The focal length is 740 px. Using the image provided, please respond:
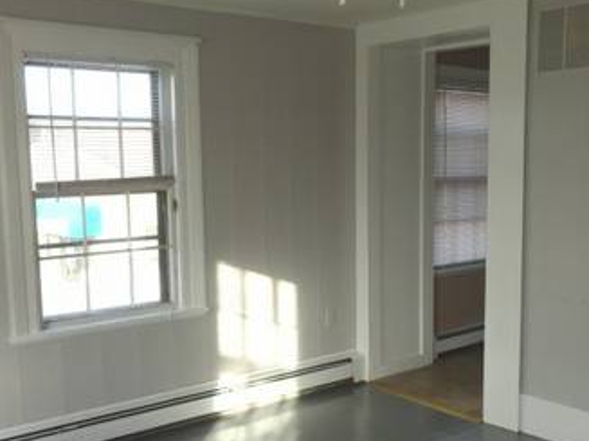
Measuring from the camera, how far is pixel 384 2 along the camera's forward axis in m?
4.15

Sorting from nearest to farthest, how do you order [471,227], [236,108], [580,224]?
1. [580,224]
2. [236,108]
3. [471,227]

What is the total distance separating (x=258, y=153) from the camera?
4444 mm

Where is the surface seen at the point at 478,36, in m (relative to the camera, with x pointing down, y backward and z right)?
(-1.08, -4.33, 1.08)

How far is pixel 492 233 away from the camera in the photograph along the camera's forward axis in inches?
159

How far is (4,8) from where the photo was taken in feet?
11.7

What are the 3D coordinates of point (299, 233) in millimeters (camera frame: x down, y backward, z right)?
(81, -4671, 37)

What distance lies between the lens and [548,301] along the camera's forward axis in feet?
12.5

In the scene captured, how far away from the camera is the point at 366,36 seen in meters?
4.79

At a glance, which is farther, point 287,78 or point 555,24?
point 287,78

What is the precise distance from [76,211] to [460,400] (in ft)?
8.35

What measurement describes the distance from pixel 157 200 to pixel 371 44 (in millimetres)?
1733

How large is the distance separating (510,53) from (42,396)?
300 cm

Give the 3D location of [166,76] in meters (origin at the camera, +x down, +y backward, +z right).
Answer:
(-0.78, -4.11, -0.69)

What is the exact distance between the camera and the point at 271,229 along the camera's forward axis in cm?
453

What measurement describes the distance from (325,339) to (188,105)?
1.78m

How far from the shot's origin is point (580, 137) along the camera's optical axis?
362 cm

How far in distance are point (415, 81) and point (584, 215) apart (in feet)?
5.96

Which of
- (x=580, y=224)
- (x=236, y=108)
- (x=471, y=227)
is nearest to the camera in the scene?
(x=580, y=224)

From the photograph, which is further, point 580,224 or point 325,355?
point 325,355

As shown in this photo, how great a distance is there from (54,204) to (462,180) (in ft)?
10.7

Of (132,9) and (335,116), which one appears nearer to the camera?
(132,9)

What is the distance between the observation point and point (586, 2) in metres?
3.56
